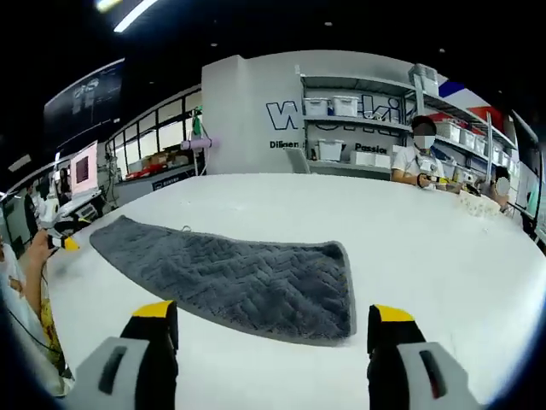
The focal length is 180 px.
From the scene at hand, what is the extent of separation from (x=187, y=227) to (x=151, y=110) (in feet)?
15.741

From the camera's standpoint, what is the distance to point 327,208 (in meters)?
0.497

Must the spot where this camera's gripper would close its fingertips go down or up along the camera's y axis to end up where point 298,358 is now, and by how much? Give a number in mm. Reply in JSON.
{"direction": "down", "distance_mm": 83}

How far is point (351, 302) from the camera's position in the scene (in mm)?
167

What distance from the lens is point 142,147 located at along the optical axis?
12.034 ft

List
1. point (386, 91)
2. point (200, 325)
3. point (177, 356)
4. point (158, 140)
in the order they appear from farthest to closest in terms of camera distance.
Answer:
1. point (158, 140)
2. point (386, 91)
3. point (200, 325)
4. point (177, 356)

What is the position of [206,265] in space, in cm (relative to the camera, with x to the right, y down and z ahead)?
(-10.3, 6.9, 25.2)

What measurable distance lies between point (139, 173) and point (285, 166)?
2.188m

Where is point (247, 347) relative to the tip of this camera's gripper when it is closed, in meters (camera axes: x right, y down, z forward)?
(-0.039, 0.079, 0.025)

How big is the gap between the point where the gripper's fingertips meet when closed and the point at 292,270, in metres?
0.110

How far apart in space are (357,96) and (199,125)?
2.317 meters

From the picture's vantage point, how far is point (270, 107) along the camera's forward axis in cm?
231.4

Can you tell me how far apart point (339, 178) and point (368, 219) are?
553 millimetres

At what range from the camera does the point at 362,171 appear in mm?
2179

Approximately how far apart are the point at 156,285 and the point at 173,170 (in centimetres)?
248.8

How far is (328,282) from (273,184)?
644 mm

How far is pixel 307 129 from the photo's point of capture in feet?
7.542

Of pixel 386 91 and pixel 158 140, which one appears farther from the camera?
pixel 158 140

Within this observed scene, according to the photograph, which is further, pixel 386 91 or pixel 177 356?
pixel 386 91

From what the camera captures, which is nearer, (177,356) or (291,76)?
(177,356)

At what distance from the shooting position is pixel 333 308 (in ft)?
0.554

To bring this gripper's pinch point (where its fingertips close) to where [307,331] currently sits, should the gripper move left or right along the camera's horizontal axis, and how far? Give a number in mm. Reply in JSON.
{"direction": "right", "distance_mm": 23}

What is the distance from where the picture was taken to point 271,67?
201.4 cm

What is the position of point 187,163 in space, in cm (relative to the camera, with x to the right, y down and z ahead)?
(-134.8, -87.5, 246.1)

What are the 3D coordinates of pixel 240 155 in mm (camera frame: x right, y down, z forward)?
(-529, -1016, 2650)

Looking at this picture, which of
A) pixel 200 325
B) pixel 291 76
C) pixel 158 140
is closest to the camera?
pixel 200 325

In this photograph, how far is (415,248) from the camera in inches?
11.05
